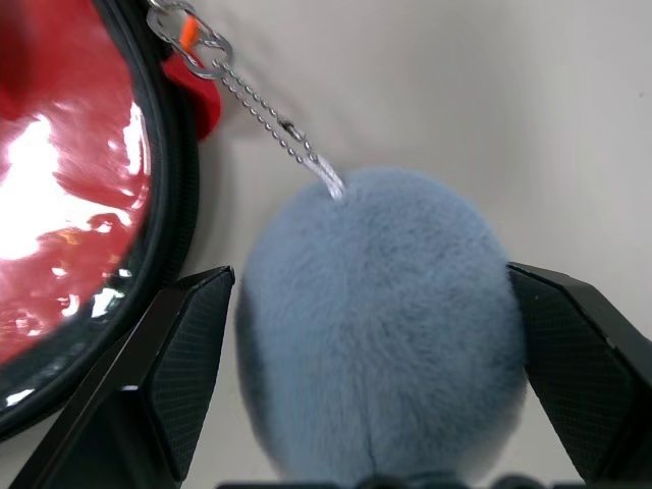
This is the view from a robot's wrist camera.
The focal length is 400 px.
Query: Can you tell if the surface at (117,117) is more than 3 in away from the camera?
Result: Yes
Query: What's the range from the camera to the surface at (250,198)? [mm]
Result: 143
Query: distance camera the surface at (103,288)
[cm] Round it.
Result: 12
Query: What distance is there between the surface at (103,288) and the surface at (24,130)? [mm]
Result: 57
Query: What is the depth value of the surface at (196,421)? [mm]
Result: 77
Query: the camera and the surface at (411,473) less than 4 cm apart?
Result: No
